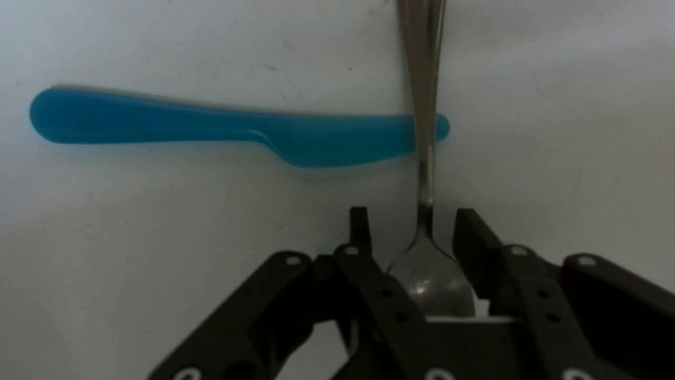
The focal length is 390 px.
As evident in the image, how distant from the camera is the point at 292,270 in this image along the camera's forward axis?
4.45 inches

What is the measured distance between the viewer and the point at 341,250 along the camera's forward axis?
12.6 cm

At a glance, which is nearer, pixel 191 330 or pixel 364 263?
pixel 364 263

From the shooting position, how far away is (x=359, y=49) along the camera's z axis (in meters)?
0.167

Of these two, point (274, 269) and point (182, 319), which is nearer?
point (274, 269)

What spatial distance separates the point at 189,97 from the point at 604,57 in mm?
183

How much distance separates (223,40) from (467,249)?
0.132 metres

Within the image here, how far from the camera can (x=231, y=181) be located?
0.167 metres

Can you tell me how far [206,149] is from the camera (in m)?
0.166

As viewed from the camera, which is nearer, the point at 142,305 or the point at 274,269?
the point at 274,269

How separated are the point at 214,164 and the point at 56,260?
0.080 m

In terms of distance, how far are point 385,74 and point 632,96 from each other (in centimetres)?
11.3

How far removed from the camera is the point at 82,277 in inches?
6.61

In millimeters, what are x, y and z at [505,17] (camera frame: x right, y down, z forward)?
(72, -76, 169)

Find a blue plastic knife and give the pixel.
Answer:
[211, 122]

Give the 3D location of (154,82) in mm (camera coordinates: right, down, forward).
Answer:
(-78, -46, 163)

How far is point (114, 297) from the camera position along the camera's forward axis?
16.9 cm

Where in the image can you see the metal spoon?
(426, 179)

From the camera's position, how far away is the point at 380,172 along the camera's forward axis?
0.561 feet
